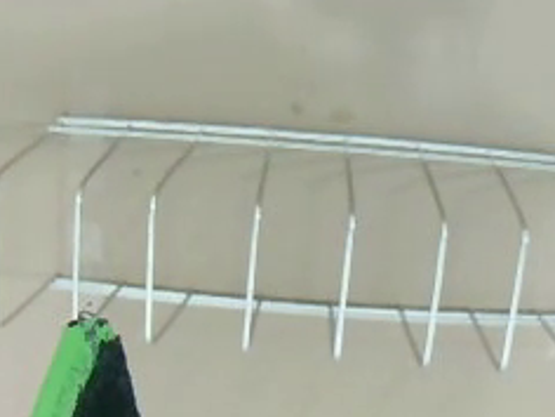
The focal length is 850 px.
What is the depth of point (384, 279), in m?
0.441
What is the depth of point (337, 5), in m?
0.420
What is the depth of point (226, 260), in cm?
43.6
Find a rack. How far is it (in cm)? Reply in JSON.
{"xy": [419, 236], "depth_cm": 43.8}
